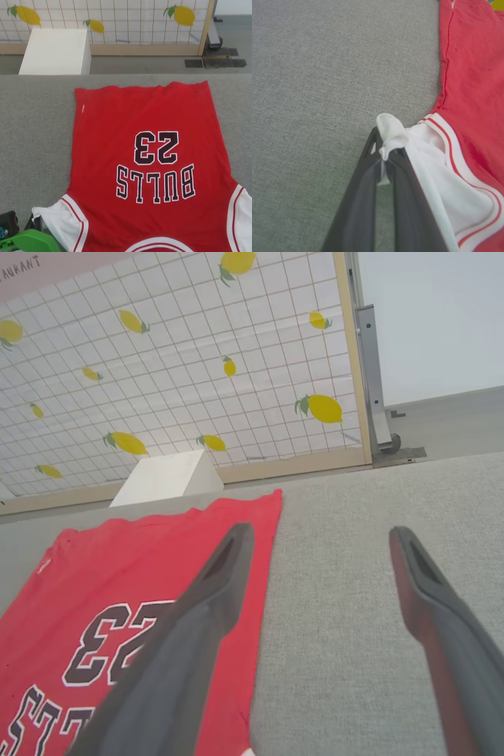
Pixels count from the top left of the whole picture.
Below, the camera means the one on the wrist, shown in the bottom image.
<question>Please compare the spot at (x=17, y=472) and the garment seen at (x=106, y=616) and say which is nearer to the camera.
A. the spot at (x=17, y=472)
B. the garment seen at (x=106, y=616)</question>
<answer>B</answer>
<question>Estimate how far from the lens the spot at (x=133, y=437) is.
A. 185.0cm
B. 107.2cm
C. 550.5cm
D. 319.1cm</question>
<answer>B</answer>
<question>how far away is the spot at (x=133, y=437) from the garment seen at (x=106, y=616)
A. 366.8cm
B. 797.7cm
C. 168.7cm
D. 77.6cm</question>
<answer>D</answer>
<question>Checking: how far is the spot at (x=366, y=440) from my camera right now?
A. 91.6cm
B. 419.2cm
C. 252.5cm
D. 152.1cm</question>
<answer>A</answer>
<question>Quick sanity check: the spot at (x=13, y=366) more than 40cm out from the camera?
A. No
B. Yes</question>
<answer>B</answer>
